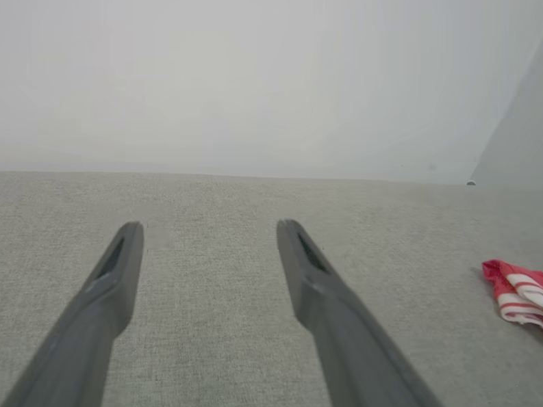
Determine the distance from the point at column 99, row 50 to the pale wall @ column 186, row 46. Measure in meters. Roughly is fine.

approximately 0.13 m

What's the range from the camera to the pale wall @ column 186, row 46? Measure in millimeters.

approximately 467 mm

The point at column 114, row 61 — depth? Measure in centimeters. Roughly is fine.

approximately 45 cm

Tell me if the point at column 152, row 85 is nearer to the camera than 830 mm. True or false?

true

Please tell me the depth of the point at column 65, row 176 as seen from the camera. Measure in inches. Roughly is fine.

approximately 14 in

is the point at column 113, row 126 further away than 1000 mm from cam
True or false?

false

